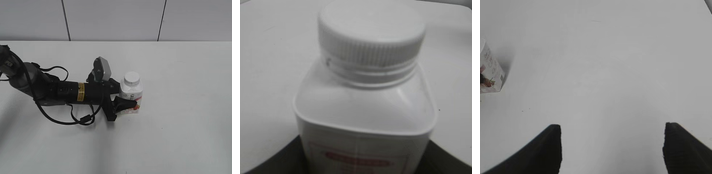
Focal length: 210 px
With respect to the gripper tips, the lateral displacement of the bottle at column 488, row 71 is two hundred twenty-seven millimetres to the left.
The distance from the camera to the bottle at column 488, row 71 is three hundred ninety-three millimetres.
